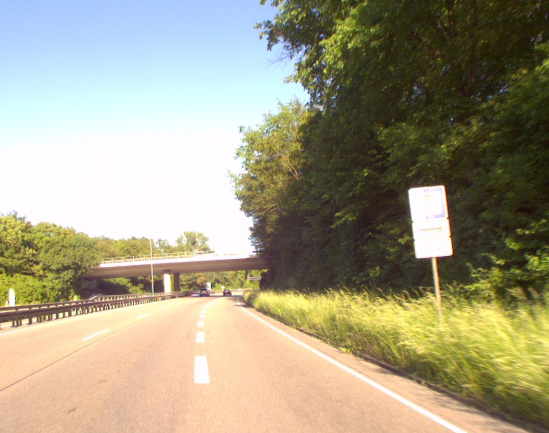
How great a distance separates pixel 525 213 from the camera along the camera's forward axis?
40.8 ft

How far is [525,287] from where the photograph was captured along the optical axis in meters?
10.9

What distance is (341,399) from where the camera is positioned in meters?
6.24

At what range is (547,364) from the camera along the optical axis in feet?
15.4

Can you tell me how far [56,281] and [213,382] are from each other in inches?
2884

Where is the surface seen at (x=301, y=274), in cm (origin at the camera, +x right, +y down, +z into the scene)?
(183, 435, 3486)

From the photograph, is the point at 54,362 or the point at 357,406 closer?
the point at 357,406

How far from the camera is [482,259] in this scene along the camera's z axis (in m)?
12.4

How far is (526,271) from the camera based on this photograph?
34.8ft

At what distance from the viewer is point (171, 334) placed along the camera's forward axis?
14.7m

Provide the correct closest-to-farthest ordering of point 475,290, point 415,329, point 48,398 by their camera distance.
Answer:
point 48,398
point 415,329
point 475,290

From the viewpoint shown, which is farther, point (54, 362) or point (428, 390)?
point (54, 362)

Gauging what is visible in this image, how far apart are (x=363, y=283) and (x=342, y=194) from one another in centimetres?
393

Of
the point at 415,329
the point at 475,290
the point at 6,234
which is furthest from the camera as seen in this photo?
the point at 6,234

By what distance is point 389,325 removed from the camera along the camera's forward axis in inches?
332

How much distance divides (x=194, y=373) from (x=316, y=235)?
21.3 m

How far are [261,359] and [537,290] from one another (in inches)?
228

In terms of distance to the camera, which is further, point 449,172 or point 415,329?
point 449,172

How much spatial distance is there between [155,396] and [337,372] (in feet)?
11.8

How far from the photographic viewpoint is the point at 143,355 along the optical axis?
990 cm

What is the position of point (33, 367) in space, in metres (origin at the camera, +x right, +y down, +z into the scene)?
(-4.70, 2.88, 8.04)

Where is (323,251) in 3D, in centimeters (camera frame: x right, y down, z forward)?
(281, 224, 2934)

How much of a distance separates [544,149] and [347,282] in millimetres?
12463
